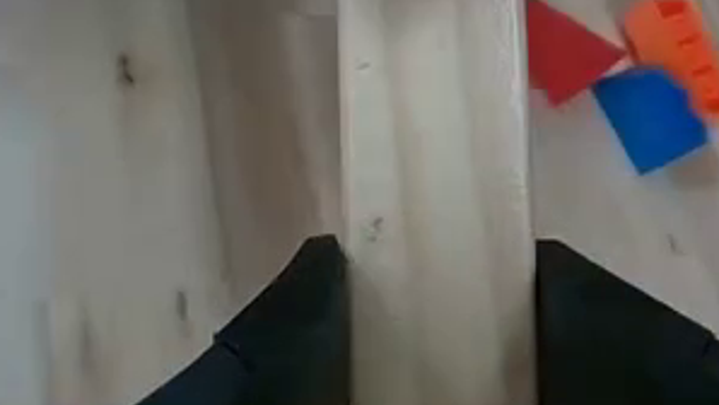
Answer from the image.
The camera sees pixel [433, 370] at a depth of ninety-four millimetres.
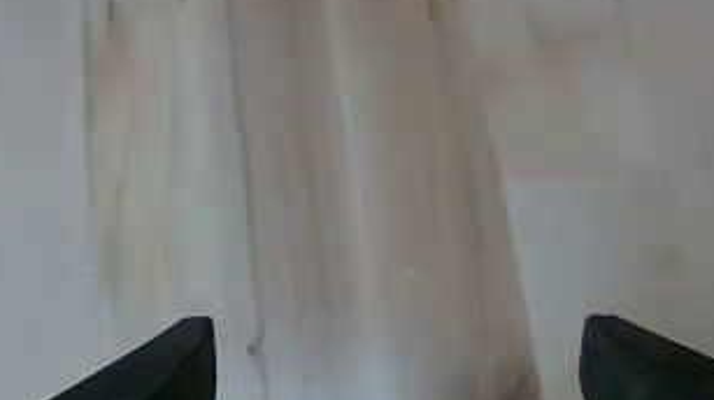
The camera sees pixel [50, 40] at a depth of two hundred sixty-eight millimetres.
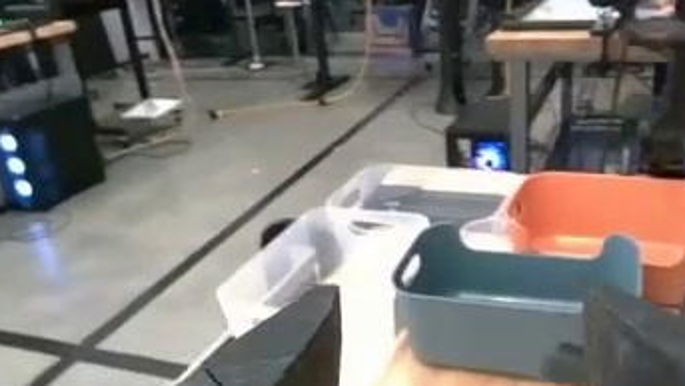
The camera sees pixel [14, 333] at a depth of two thousand four hundred twenty-two millimetres.
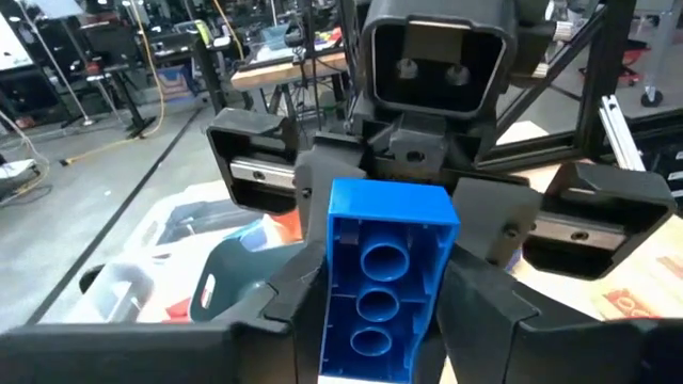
The camera sees pixel [247, 326] at a depth of forty millimetres.
